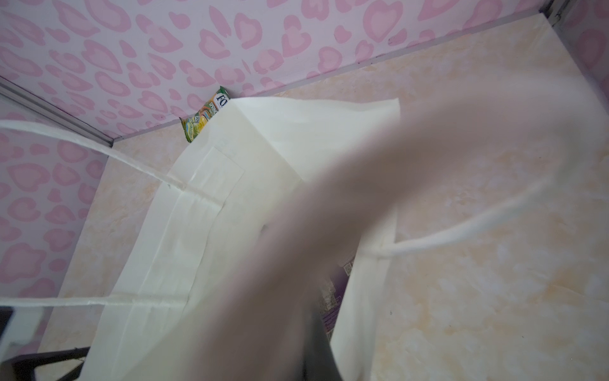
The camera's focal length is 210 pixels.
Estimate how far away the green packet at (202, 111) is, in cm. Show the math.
Actual size ≈ 14.5 cm
Endpoints: (184, 131), (224, 88)
Apparent size = sqrt((224 - 184)^2 + (131 - 88)^2) = 59 px
Distance from the camera = focal length * actual size / apparent size = 210 * 14.5 / 59 = 51.6 cm
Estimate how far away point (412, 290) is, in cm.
29.8
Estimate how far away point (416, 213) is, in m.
0.329
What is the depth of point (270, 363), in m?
0.111
